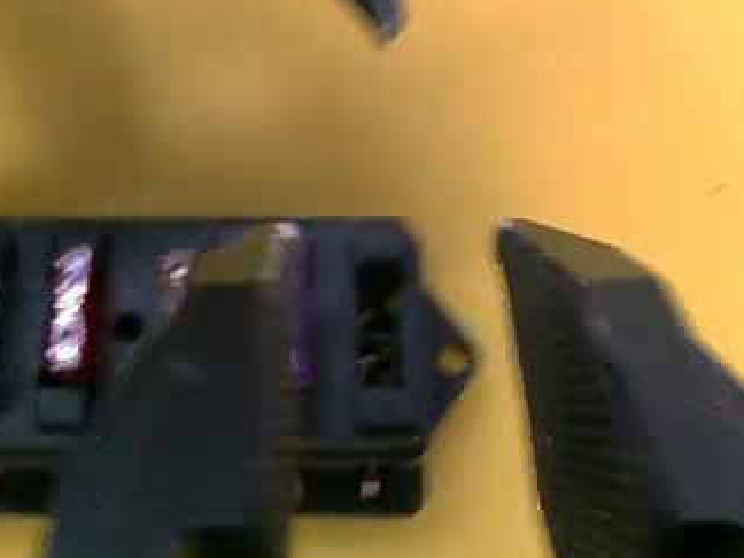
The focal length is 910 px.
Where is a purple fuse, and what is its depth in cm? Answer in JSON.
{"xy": [70, 341], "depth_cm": 14.1}
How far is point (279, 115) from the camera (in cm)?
18.3
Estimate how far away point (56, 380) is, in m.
0.140
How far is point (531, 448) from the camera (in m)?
0.094
